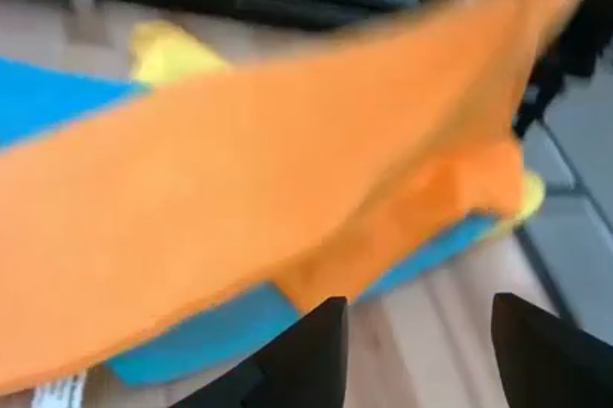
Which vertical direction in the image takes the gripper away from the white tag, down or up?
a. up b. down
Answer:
a.
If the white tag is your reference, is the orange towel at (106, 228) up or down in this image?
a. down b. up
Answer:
b.
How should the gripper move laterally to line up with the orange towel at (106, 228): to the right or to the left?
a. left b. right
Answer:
a.
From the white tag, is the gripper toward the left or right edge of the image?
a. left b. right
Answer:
b.
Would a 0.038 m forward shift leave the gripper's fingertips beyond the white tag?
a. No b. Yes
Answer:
a.
